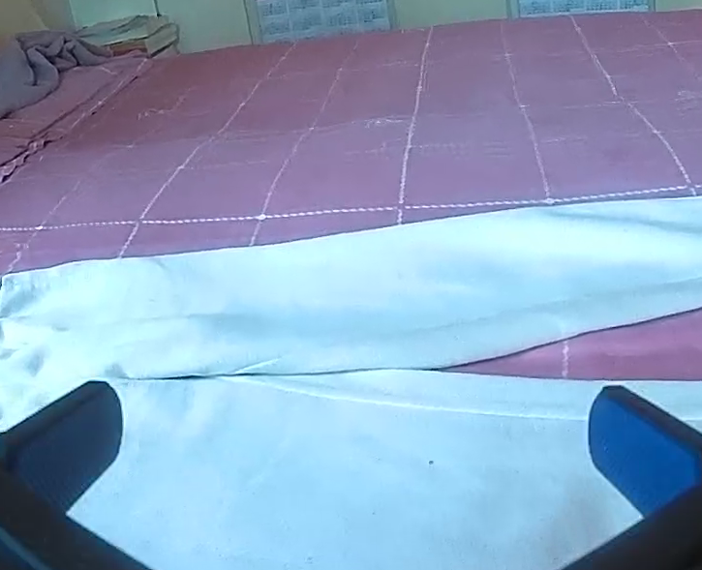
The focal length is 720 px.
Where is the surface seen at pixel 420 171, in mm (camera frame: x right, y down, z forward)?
(79, -127, 806)

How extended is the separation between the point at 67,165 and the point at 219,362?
62.2 centimetres

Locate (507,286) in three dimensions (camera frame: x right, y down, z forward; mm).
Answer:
(133, 3, 605)

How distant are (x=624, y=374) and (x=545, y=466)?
110mm

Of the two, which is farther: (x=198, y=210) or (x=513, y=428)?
(x=198, y=210)

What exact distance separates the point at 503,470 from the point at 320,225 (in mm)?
376

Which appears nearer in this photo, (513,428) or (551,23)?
(513,428)

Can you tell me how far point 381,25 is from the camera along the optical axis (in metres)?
1.994

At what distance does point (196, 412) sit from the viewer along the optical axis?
1.707ft

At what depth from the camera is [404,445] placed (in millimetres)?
465

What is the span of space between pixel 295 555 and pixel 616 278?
35.7cm

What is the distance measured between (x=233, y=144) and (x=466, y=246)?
0.452 metres

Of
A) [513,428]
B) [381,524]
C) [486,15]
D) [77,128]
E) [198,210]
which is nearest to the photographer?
[381,524]

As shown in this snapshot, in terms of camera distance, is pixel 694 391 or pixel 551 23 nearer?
pixel 694 391

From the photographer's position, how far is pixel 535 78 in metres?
1.065

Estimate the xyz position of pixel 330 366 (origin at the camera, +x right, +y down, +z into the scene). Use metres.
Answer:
(-0.015, 0.061, 0.538)

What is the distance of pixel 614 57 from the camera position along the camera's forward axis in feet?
3.659

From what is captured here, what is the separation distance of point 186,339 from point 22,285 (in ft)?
0.820

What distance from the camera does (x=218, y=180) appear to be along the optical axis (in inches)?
34.29

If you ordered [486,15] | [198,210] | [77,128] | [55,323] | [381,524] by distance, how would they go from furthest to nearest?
[486,15], [77,128], [198,210], [55,323], [381,524]

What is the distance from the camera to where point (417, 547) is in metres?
0.391

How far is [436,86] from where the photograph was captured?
3.626 ft

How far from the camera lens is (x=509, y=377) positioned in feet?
1.657
